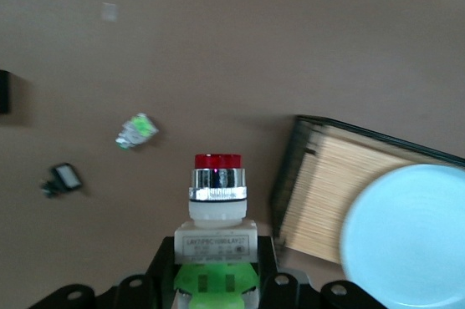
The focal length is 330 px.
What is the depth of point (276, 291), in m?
0.109
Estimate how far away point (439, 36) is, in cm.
50.3
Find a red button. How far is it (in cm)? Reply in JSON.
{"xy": [205, 161], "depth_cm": 16.1}
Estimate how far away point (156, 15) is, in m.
0.537
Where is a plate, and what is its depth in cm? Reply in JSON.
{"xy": [422, 236], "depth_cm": 36.9}
